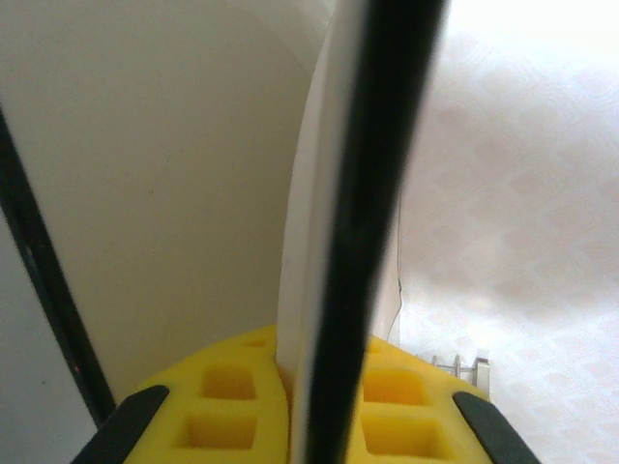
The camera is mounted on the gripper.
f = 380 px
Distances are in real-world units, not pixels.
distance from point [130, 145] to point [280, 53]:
0.080 meters
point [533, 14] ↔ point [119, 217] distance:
0.349 meters
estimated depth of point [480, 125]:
0.350 meters
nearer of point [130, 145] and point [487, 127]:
point [130, 145]
